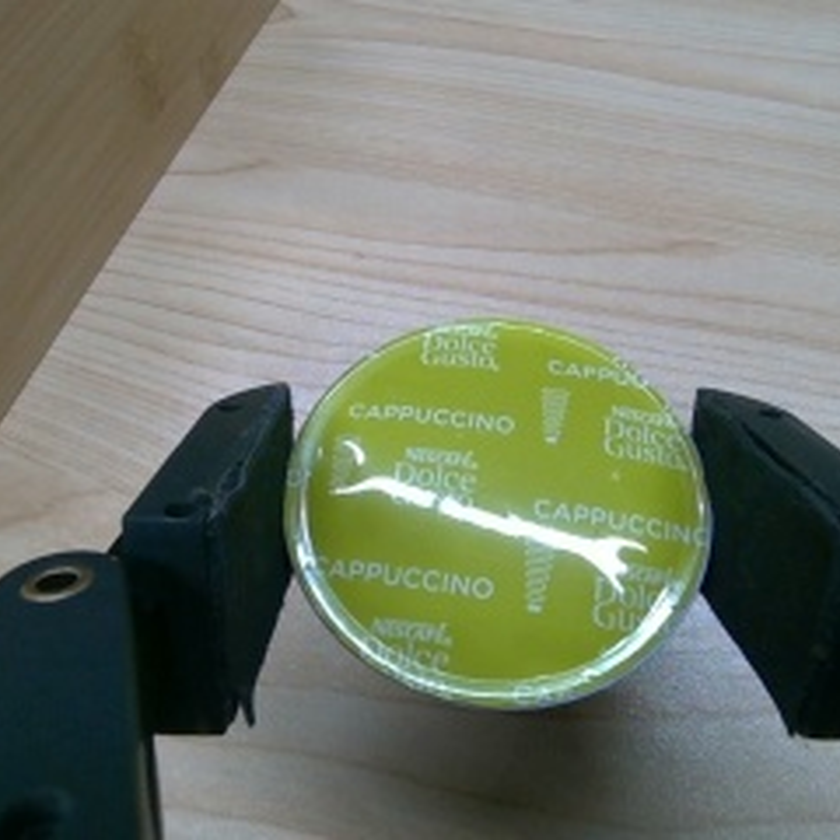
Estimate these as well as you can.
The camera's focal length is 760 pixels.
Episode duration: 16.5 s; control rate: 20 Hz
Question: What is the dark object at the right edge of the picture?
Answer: It is one of the jaws of the gripper.

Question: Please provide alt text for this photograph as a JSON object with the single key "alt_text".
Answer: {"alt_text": "A round yellow-green coffee capsule between two dark gripper jaws above a pale wood-grain surface."}

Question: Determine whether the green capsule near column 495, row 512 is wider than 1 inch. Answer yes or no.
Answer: yes

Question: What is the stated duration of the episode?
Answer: The stated duration of the episode is 16.5 s.

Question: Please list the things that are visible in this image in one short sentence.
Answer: The image shows a coffee capsule, a pair of dark gripper jaws and a light wooden surface.

